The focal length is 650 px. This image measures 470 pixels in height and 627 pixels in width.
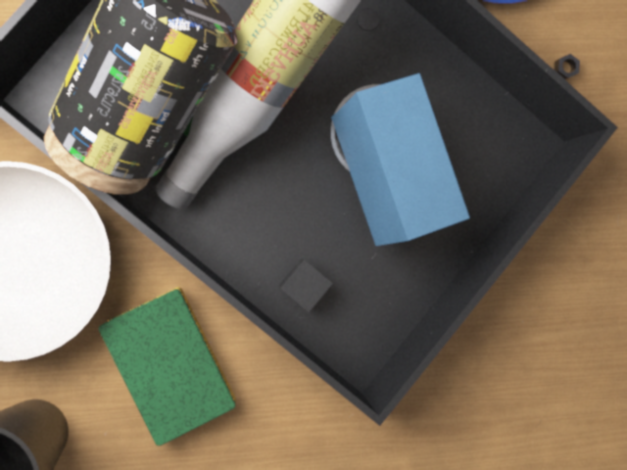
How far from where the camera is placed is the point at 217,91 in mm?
460

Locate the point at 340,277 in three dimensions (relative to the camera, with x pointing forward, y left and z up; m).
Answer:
(0.562, -0.023, -0.037)

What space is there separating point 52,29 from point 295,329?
0.315 m

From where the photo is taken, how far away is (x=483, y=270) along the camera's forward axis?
1.718 ft

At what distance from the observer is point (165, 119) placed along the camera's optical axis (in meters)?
0.431

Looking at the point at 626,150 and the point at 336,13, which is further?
the point at 626,150

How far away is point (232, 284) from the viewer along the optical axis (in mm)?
553

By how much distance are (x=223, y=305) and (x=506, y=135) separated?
29.1 cm

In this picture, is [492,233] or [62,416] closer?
[62,416]

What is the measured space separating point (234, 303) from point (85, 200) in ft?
0.455

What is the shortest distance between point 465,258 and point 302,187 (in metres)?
0.158

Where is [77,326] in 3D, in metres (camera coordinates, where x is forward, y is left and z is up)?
(0.494, 0.179, -0.070)

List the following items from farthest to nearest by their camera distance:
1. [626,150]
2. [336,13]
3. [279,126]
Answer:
[626,150] > [279,126] > [336,13]

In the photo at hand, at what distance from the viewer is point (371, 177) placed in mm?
492

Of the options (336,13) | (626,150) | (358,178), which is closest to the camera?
(336,13)

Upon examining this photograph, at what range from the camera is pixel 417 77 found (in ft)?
1.559

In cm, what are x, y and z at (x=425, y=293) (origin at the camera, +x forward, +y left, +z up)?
(57.0, -9.9, -5.1)

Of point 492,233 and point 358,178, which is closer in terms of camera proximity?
point 358,178

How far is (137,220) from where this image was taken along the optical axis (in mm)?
474

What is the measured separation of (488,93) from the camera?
0.577 meters

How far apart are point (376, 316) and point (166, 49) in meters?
0.290

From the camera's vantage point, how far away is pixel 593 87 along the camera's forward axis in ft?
1.937

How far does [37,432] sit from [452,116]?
41.7 cm
